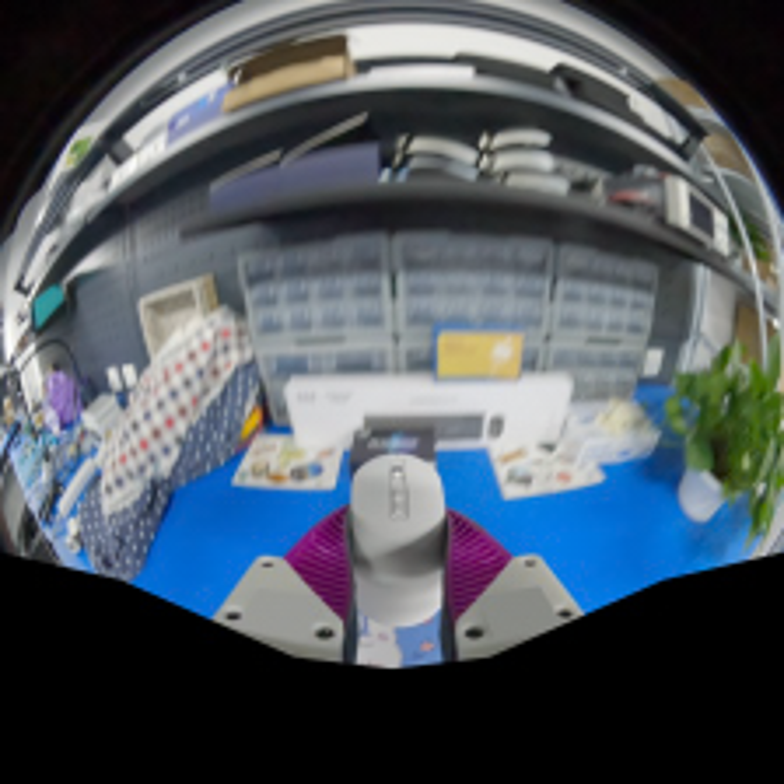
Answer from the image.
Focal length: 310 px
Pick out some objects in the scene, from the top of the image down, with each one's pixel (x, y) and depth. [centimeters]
purple object: [348, 166], 33.4 cm
clear plastic container: [439, 274], 48.5 cm
clear plastic container: [341, 285], 50.5 cm
clear plastic container: [579, 306], 48.7 cm
yellow box: [463, 351], 48.0 cm
clear plastic container: [411, 358], 56.0 cm
clear plastic container: [281, 365], 58.5 cm
clear plastic container: [600, 372], 55.3 cm
checkered cloth: [183, 379], 48.7 cm
purple object: [320, 558], 10.2 cm
purple object: [474, 561], 10.0 cm

